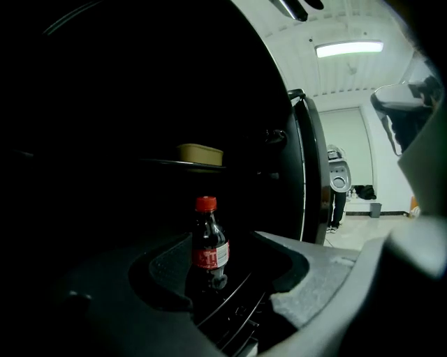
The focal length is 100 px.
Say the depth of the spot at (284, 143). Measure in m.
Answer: Roughly 0.21m.
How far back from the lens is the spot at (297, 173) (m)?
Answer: Roughly 0.20m.
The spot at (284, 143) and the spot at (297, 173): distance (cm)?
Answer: Roughly 7cm.
